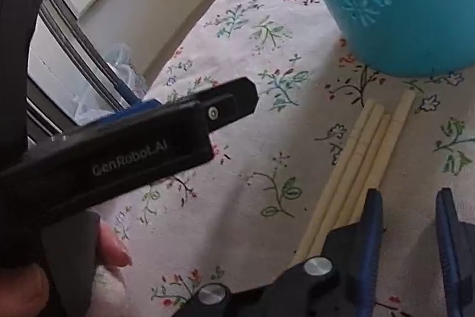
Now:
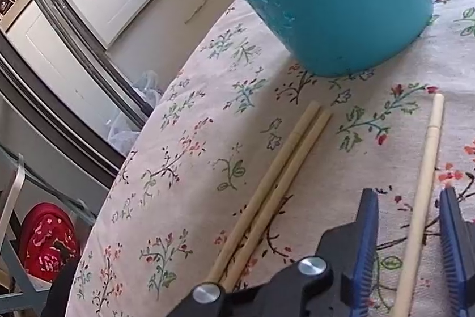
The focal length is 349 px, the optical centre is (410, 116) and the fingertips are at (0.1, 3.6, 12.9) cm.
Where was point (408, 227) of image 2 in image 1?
out of view
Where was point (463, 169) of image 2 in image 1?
out of view
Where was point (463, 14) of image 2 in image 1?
out of view
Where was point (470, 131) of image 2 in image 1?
out of view
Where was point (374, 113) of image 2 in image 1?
out of view
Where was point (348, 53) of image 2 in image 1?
[439, 50]
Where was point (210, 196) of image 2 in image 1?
[252, 223]
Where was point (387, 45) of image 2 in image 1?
out of view
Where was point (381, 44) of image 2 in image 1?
out of view
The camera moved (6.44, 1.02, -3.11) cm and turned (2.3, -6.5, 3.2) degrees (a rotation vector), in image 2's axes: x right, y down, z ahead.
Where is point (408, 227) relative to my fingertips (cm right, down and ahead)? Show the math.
In image 1: out of view, so can't triangulate
Depth by eye ~ 12.9 cm
Right of the camera ~ -0.1 cm
Down from the camera ~ 4.3 cm
Offset = (right, down, depth) - fingertips = (-0.1, 4.3, 12.9) - (0.1, 3.6, 12.9) = (-0.2, 0.7, 0.0) cm
Would closing now pinch that exact spot? yes
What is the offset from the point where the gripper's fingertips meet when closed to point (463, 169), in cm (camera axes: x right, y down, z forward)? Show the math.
In image 1: out of view, so can't triangulate
Depth by eye ~ 13.8 cm
Right of the camera = (x - centre x) * depth / focal length = (463 - 410) * 13.8 / 349 = 2.1 cm
Down from the camera = (y - centre y) * depth / focal length = (169 - 116) * 13.8 / 349 = 2.1 cm
Offset = (right, down, depth) - fingertips = (2.1, 2.1, 13.8) - (0.1, 3.6, 12.9) = (2.0, -1.5, 0.9) cm
Would closing now pinch that exact spot? maybe
